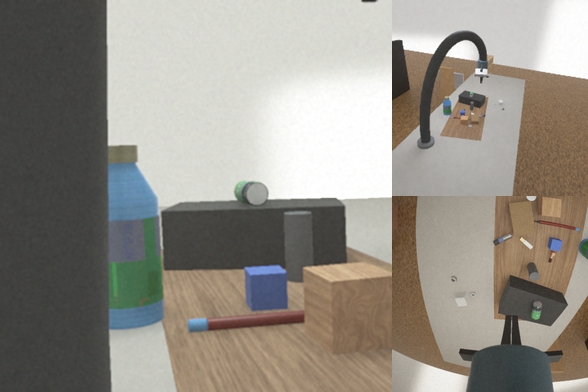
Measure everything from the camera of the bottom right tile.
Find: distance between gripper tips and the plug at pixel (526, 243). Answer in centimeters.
24.0
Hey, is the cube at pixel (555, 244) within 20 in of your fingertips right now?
Yes
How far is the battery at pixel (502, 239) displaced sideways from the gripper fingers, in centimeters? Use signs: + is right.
-2.6
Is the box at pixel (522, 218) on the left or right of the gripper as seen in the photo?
right
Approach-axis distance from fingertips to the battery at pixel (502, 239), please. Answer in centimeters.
23.4
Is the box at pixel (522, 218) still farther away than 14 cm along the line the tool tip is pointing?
Yes
